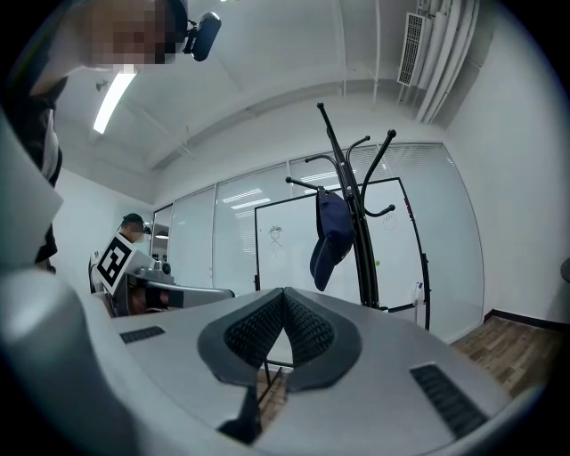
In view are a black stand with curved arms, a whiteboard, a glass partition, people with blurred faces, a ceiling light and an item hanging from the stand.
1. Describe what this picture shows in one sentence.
A fisheye view past a gripper's dark textured fingers shows a room with a dark blue cap hanging on a black coat stand, a whiteboard and glass partition behind it, and people on the left.
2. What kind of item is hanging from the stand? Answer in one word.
Cap
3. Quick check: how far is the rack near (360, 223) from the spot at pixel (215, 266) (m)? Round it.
1.6 metres.
